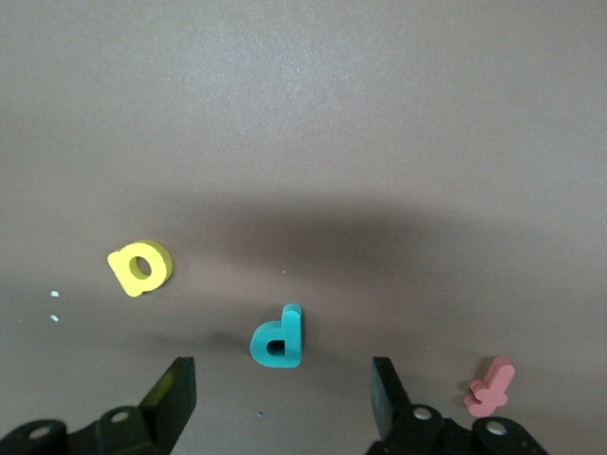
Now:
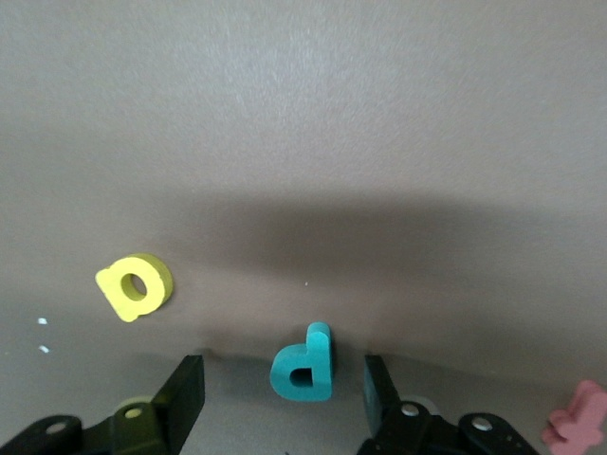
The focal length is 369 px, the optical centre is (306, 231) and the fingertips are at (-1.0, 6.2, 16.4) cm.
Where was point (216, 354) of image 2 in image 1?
[205, 326]
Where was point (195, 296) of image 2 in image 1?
[191, 277]
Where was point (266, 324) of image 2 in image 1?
[248, 303]
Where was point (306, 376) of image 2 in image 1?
[280, 347]
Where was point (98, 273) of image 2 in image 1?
[109, 255]
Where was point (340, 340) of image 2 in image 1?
[309, 318]
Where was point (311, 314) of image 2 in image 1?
[286, 296]
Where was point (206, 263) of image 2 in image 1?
[202, 251]
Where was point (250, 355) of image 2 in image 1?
[234, 328]
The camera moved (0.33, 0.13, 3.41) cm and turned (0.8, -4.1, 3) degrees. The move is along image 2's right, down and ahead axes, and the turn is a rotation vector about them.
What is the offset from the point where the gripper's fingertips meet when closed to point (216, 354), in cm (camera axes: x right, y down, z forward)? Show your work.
Match in image 1: (205, 326)
Lens distortion: small
Without the rotation = (205, 326) rotated by (-0.8, 4.1, -3) degrees = (238, 334)
Shift in x = 238 − 216 = 22 px
Pixels from centre = 238 − 306 = -68 px
Depth = (focal length × move right − pixels from centre × move ahead) ÷ shift = (369 × 0.33 − (-68) × 3.41) ÷ 22 = (121.77 − (-231.88)) ÷ 22 = 353.65 ÷ 22 = 16.1 cm
Right of the camera = (x − centre x) × depth ÷ focal length = (216 − 306) × 16.1 ÷ 369 = -3.9 cm
Down from the camera = (y − centre y) × depth ÷ focal length = (354 − 231) × 16.1 ÷ 369 = 5.4 cm
From the fingertips = (right, down, depth) − fingertips = (-3.9, 5.4, 16.1) − (-1.0, 6.2, 16.4) = (-2.9, -0.8, -0.3) cm
Between the fingers? maybe
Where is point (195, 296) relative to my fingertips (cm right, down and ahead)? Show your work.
Match in image 1: (191, 277)
Lens distortion: small
Without the rotation = (191, 277) rotated by (-0.8, 4.1, -3) degrees = (222, 286)
Shift in x = 222 − 195 = 27 px
Pixels from centre = 222 − 306 = -84 px
Depth = (focal length × move right − pixels from centre × move ahead) ÷ shift = (369 × 0.33 − (-84) × 3.41) ÷ 27 = (121.77 − (-286.44)) ÷ 27 = 408.21 ÷ 27 = 15.1 cm
Right of the camera = (x − centre x) × depth ÷ focal length = (195 − 306) × 15.1 ÷ 369 = -4.5 cm
Down from the camera = (y − centre y) × depth ÷ focal length = (296 − 231) × 15.1 ÷ 369 = 2.7 cm
From the fingertips = (right, down, depth) − fingertips = (-4.5, 2.7, 15.1) − (-1.0, 6.2, 16.4) = (-3.5, -3.5, -1.3) cm
Between the fingers? no
